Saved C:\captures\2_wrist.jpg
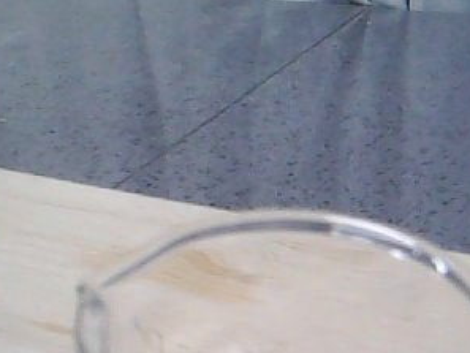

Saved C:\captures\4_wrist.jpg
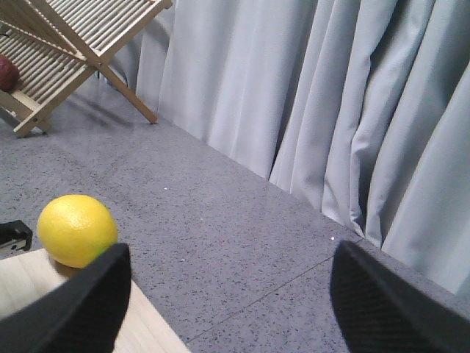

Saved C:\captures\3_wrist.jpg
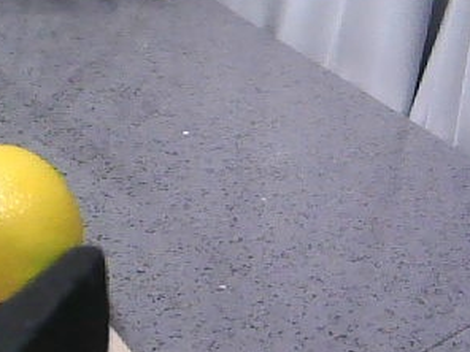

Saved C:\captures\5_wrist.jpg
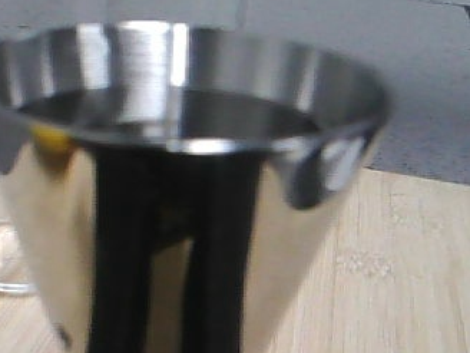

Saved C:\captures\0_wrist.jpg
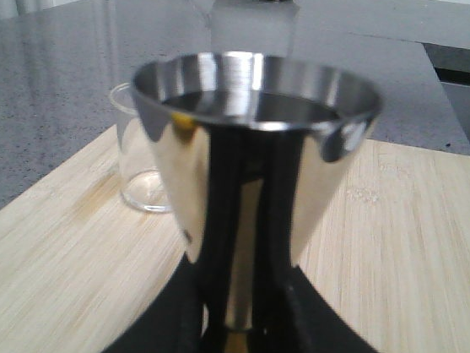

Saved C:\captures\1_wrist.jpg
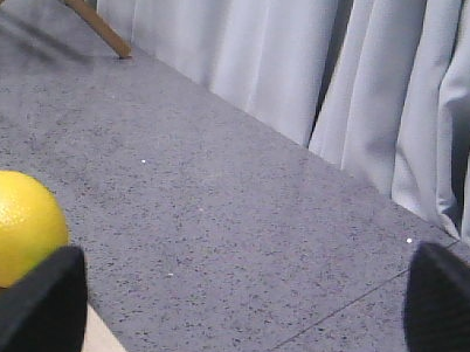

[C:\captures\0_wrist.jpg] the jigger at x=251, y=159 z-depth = 6 centimetres
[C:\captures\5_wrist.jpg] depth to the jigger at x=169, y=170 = 6 centimetres
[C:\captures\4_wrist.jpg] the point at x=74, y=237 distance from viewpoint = 32 centimetres
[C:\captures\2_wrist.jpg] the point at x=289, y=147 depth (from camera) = 34 centimetres
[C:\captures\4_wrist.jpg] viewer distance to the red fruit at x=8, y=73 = 71 centimetres
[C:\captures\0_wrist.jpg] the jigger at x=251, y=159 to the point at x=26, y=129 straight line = 33 centimetres
